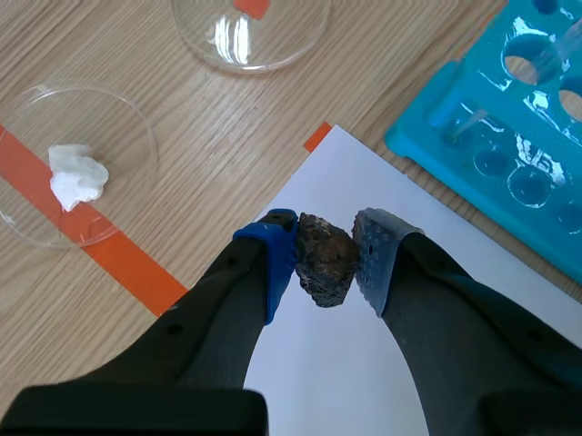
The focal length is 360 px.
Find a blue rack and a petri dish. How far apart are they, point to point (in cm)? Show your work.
Blue rack: at (428, 135), depth: about 17.9 cm
Petri dish: at (274, 54), depth: about 20.4 cm
Offset in the image plane: about 9.5 cm
Depth offset = 20.4 - 17.9 = 2.5 cm
Distance = sqrt(offset in the image plane^2 + depth offset^2) = sqrt(9.5^2 + 2.5^2) = 9.8 cm
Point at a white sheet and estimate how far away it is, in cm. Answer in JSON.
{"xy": [338, 381], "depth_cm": 17.2}
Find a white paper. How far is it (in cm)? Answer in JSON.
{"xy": [399, 182], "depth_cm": 19.0}
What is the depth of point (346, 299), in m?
0.180
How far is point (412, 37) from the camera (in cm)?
20.6
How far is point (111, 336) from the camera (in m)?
0.177
